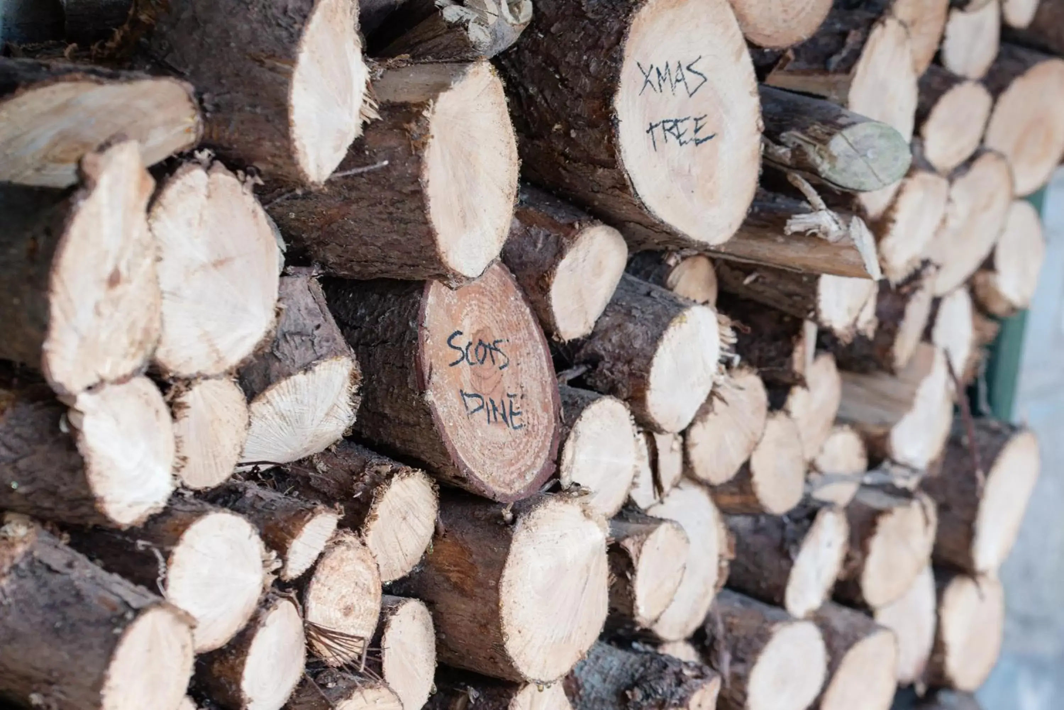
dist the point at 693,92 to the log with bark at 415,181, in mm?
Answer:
272 millimetres.
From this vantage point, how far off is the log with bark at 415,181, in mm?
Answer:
1020 millimetres.
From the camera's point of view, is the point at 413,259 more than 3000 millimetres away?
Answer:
No.
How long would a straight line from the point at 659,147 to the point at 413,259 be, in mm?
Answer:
223 millimetres.
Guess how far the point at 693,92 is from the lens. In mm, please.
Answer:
1194 millimetres.
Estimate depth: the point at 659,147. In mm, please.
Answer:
1173 millimetres.
